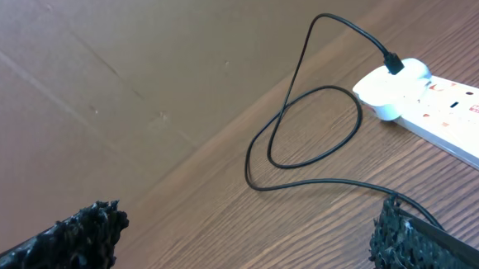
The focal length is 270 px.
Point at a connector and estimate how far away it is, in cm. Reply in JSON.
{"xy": [392, 61], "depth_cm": 27.7}
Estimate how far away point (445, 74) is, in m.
0.317
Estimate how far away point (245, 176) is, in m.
0.435
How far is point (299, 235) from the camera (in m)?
0.292
